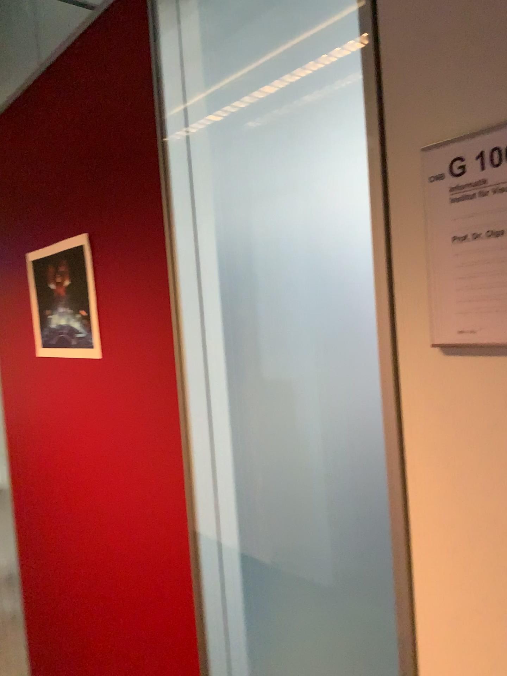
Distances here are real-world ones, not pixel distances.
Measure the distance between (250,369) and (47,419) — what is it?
0.75m

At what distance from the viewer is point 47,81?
1.38 metres

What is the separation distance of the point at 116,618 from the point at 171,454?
1.70ft

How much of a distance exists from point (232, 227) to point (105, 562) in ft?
2.78

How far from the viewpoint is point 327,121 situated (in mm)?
758

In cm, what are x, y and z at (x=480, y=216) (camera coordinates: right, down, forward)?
(23, -11, 56)

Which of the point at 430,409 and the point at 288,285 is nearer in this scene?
the point at 430,409

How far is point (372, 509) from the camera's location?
2.33 feet

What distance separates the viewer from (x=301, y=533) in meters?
0.98

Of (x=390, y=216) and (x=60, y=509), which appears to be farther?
(x=60, y=509)

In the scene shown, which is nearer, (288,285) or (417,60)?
(417,60)

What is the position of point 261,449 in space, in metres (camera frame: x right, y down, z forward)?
(0.02, 0.22, 1.05)

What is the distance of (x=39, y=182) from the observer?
4.77 feet

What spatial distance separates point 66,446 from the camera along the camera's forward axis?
145 cm

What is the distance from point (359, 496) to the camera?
2.57 feet

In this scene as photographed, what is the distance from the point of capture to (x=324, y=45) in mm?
840

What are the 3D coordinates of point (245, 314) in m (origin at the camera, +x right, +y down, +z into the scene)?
(-0.01, -0.03, 1.05)

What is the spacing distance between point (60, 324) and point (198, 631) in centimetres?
79

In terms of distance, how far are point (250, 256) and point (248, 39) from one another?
37 cm

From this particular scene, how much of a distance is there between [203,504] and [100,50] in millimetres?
912

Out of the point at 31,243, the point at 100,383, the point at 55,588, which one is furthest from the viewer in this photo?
the point at 55,588

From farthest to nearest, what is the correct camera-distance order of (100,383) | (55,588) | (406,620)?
(55,588) > (100,383) > (406,620)

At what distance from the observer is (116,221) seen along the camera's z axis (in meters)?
1.13
